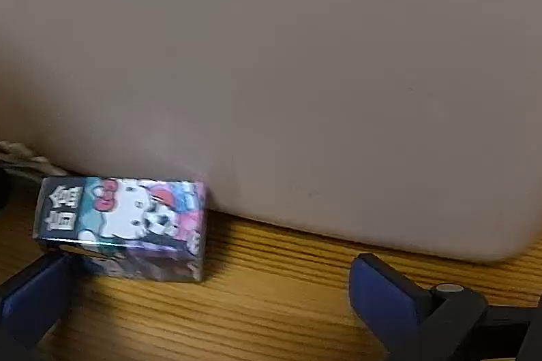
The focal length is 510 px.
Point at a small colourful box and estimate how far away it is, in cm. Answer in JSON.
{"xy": [142, 229], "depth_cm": 14.7}
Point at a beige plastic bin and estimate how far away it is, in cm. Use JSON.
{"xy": [384, 35], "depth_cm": 10.4}
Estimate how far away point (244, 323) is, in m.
0.150
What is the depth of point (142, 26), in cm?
12.2
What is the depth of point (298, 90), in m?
0.122
